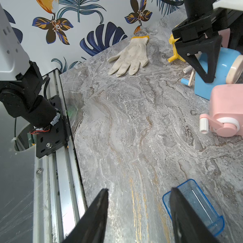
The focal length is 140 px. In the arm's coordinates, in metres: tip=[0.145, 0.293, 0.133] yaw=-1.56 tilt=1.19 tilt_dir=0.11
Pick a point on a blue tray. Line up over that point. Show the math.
Blue tray: pixel (201, 202)
Where the gripper would land: (161, 220)
Gap right in the picture: about 0.056 m
Gap up in the picture: about 0.017 m
Picture right, in the arm's axes = (cos(yaw), sin(yaw)) = (cos(-1.56), sin(-1.56)) = (0.011, -1.000)
Picture up, in the arm's axes = (-sin(yaw), cos(yaw)) = (1.000, 0.011)
Move = gap right * picture right + gap up * picture up = 0.056 * (0.011, -1.000) + 0.017 * (1.000, 0.011) = (0.018, -0.056) m
Goal = tip + move = (0.145, 0.293) + (0.018, -0.056) = (0.163, 0.237) m
Distance to move = sqrt(0.018^2 + (-0.056)^2) = 0.059 m
Already lined up (within 0.02 m)? 0.059 >= 0.02, so no
